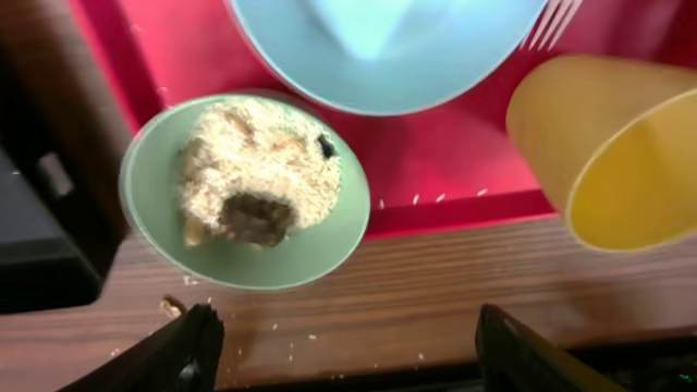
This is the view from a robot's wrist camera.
- The green bowl at 326,245 left of the gripper? Reply YES or NO.
- YES
- Is the green bowl at 326,245 beyond where the jaws end up after a 17 cm advance along their pointing direction? Reply YES or NO.
- NO
- How far is the brown crumb at 169,307 from my fingertips? (in cm) A rough figure will do. Tell me briefly.
- About 24 cm from the brown crumb at 169,307.
